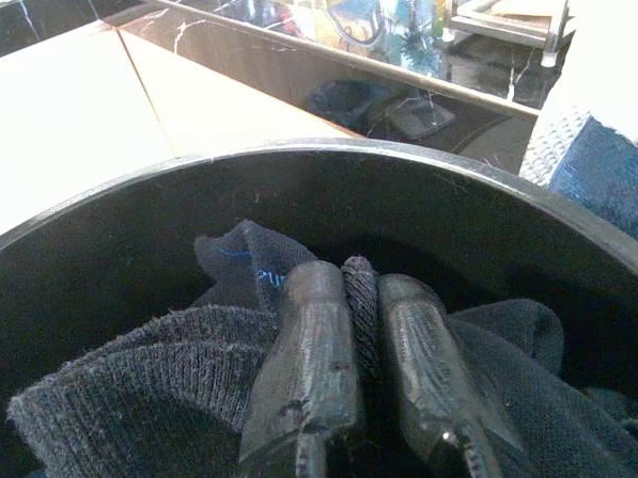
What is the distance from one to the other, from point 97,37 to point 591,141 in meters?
1.18

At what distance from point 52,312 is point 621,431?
240mm

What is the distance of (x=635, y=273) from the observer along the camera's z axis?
5.22 inches

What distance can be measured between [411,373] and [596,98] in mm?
209

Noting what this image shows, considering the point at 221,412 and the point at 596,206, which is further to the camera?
the point at 596,206

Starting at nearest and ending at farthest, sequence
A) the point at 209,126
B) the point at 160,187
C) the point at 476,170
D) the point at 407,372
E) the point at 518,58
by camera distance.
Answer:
1. the point at 407,372
2. the point at 476,170
3. the point at 160,187
4. the point at 518,58
5. the point at 209,126

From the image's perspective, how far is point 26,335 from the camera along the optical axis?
0.709ft

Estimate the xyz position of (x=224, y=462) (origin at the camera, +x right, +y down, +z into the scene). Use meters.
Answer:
(-0.017, 0.039, 0.076)

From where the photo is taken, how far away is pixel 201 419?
3.03 inches

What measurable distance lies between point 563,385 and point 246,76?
0.70m

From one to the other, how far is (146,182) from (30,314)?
8.7 cm

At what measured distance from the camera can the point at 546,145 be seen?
28.7 centimetres

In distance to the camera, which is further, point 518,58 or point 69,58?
point 69,58

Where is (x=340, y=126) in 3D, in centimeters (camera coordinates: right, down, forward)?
(2.8, -15.0, 58.3)

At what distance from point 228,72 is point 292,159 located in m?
0.60

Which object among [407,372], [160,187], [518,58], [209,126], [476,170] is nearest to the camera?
[407,372]

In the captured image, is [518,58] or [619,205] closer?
[619,205]

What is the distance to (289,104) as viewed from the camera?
652 mm

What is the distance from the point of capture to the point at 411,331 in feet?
0.22

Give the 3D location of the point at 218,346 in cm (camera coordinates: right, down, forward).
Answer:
(-1.9, 2.0, 8.0)

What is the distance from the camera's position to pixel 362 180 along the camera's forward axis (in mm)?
212

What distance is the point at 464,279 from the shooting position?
0.20 meters

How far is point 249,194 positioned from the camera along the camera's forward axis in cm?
23.3
